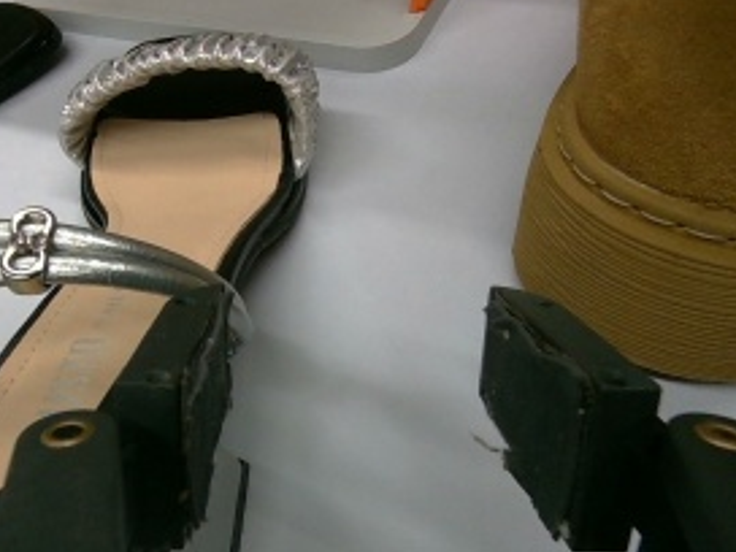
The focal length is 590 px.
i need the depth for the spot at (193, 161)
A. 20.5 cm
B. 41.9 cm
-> A
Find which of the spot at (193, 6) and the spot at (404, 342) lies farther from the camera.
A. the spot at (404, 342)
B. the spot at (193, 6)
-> B
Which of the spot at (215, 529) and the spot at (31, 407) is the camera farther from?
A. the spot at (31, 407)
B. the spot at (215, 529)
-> B
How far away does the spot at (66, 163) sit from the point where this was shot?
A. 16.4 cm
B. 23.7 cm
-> B
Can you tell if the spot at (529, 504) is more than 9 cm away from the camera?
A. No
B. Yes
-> B
